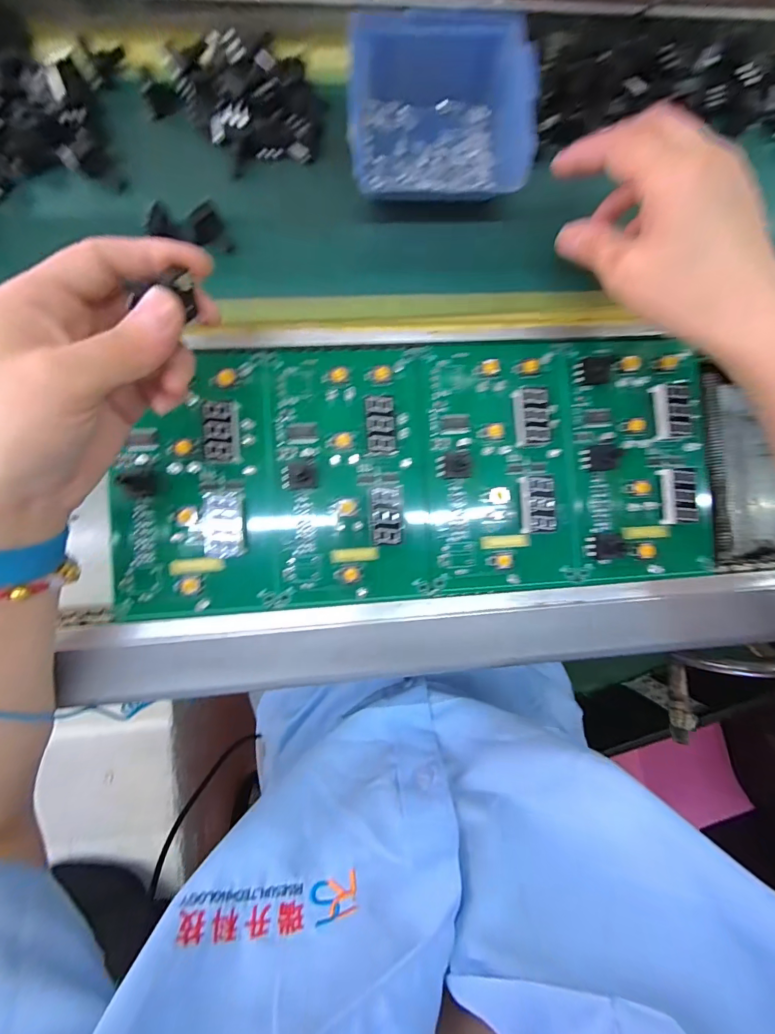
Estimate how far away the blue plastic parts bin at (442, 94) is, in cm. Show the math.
Opposite edges: (347, 101), (537, 101)
Real size ≈ 11.9 cm
Size in the image = 537 − 347 = 190 px
Focal length ≈ 400 px
Depth = focal length × real size ÷ size in the image = 400 × 11.9 ÷ 190 = 25.1 cm
